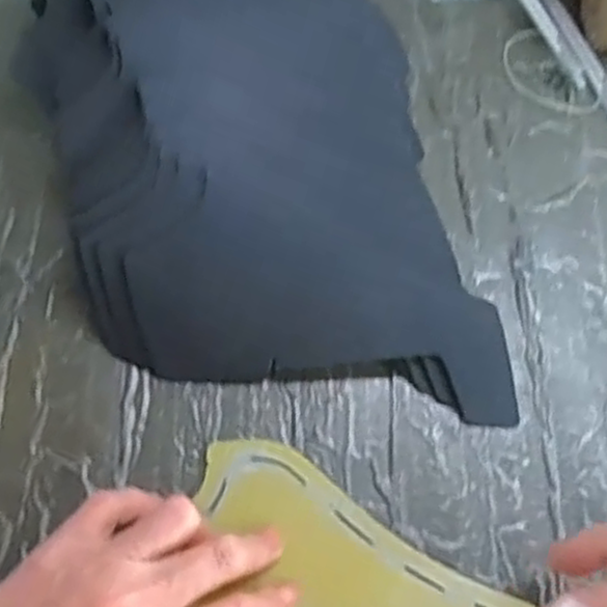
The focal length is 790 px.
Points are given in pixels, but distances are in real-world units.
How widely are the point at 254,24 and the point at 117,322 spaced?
0.189m

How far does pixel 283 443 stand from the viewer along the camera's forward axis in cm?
38.4

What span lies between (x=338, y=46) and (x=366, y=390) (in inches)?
7.89

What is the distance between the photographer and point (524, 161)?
46.4 centimetres

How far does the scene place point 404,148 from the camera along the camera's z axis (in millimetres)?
440

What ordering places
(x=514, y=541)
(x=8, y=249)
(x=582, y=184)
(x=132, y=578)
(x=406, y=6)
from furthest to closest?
(x=406, y=6), (x=582, y=184), (x=8, y=249), (x=514, y=541), (x=132, y=578)

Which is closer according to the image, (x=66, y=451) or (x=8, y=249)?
(x=66, y=451)

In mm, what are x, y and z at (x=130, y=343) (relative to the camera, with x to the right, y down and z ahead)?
(-85, 20, 387)

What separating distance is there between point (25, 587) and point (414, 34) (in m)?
0.383

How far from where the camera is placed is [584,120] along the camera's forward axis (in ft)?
1.571

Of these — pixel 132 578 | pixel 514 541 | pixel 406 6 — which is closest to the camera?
pixel 132 578

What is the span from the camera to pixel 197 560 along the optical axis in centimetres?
30.8

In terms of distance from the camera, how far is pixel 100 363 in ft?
1.290

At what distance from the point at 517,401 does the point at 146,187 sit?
0.211m

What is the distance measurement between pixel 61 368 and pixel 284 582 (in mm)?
147

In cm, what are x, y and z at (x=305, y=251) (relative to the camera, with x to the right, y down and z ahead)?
(0.1, -2.6, 39.9)

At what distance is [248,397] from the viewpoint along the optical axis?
392mm

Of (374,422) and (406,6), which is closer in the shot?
(374,422)

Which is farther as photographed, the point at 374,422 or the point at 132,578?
the point at 374,422

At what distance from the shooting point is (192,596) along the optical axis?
305 mm

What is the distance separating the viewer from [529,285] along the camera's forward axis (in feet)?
1.414

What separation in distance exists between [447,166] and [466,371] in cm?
12.7

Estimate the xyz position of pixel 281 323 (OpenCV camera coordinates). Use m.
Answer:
(-0.011, 0.010, 0.396)
